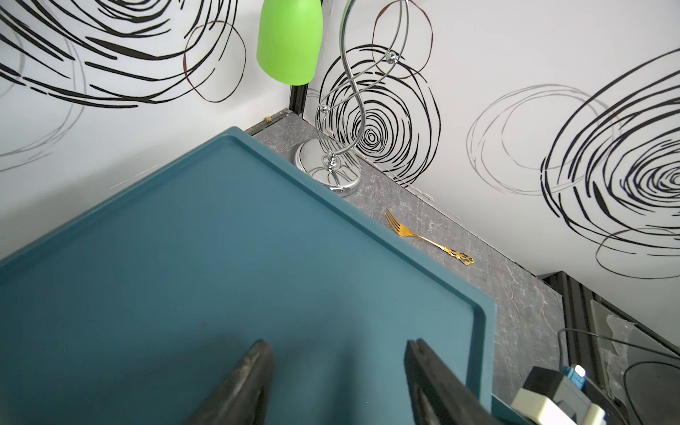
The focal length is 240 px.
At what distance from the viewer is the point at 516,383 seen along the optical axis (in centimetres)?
36.1

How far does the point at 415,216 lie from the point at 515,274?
23.2 cm

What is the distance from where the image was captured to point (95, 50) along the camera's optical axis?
26.9 centimetres

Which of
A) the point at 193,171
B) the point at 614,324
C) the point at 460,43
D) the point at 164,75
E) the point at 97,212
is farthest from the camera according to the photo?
the point at 614,324

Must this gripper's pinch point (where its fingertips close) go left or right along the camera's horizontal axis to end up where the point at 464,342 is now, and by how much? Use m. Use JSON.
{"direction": "right", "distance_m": 0.070}

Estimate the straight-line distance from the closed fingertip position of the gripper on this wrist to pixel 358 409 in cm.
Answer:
3.1

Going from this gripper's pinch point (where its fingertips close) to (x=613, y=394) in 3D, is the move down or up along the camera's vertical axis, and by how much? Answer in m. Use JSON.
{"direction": "down", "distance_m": 0.227}

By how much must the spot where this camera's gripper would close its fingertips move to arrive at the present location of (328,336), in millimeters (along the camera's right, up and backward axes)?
(-5, -4, -19)

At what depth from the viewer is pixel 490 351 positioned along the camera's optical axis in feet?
0.42

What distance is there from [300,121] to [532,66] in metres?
0.45

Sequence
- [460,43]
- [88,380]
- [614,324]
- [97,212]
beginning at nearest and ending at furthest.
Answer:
[88,380]
[97,212]
[460,43]
[614,324]

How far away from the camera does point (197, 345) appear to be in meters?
0.10

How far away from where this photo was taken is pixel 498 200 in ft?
1.69

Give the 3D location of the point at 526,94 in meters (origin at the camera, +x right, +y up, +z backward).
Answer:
(0.315, 0.190, -0.397)

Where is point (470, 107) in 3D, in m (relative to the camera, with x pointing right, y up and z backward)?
(0.251, 0.191, -0.449)

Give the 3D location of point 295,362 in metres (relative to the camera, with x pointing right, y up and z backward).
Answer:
(-0.019, -0.061, -0.105)

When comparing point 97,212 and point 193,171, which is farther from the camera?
point 193,171

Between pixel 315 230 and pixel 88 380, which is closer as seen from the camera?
pixel 88 380

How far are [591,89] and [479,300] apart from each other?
0.43 m

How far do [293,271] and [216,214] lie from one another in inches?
2.08

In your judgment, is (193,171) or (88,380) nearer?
(88,380)

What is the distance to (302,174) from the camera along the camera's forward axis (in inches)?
6.17

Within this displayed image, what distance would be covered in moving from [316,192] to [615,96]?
48.9 centimetres

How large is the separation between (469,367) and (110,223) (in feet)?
0.64

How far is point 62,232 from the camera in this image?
0.350 ft

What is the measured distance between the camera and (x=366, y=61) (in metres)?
0.50

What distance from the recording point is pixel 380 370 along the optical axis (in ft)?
0.37
